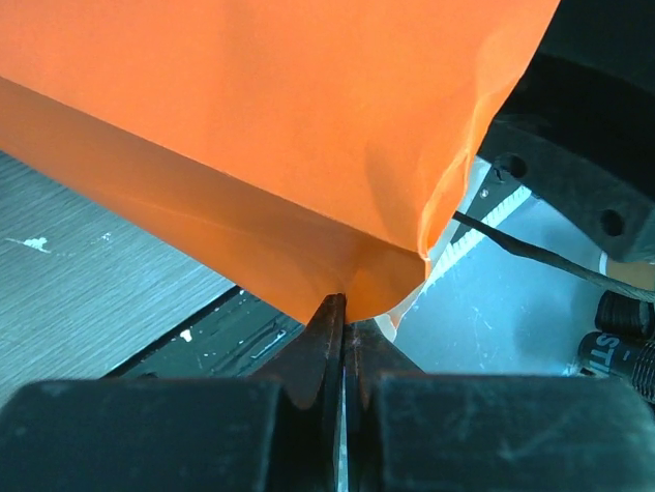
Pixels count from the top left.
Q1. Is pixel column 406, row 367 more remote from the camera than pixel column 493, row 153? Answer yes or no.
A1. No

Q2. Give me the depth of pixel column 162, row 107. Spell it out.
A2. Eleven centimetres

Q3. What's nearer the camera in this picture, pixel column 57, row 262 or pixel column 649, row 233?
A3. Pixel column 649, row 233

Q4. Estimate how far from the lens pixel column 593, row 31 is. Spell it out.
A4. Ten centimetres

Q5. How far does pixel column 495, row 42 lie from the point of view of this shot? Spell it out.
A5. Nine centimetres

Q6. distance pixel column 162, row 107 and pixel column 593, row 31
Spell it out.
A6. Ten centimetres

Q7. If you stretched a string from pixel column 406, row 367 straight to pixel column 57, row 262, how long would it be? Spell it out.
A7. Twenty-seven centimetres

